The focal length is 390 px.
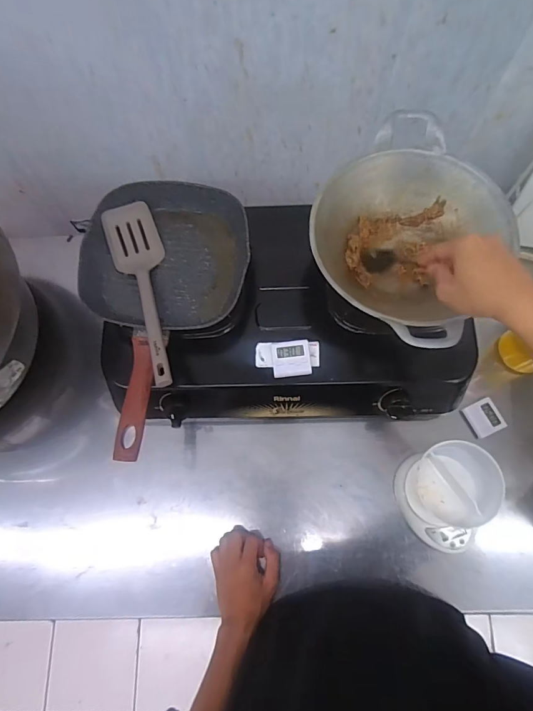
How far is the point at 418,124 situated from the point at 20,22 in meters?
0.652

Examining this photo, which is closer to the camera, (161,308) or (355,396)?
(161,308)

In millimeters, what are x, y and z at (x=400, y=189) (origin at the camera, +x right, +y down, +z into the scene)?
(204, -251, 622)

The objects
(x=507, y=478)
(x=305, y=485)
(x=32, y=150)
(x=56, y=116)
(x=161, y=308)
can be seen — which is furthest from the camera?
(x=32, y=150)

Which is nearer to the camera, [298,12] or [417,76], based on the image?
[298,12]

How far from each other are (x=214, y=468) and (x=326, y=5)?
2.492 feet

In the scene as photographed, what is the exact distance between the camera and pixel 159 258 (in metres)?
0.628

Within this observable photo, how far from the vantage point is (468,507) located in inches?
23.42

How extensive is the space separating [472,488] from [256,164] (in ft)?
2.666

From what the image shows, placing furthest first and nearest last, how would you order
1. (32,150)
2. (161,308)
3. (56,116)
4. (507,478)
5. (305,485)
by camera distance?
(32,150) → (56,116) → (507,478) → (305,485) → (161,308)

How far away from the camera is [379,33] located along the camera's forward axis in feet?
2.277

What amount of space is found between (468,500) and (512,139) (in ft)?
2.001

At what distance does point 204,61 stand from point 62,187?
0.505 meters

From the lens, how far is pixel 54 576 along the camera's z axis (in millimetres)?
622

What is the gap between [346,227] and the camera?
62.1cm

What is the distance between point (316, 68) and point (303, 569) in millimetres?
871

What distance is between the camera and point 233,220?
2.067ft

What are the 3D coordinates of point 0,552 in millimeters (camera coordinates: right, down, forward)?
(-440, 327, 626)

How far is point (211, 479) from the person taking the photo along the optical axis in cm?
65.0

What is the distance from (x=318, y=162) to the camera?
0.952 metres

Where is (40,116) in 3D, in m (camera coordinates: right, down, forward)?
(-0.464, -0.487, 0.832)

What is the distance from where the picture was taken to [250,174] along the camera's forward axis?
982mm

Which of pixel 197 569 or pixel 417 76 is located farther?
pixel 417 76
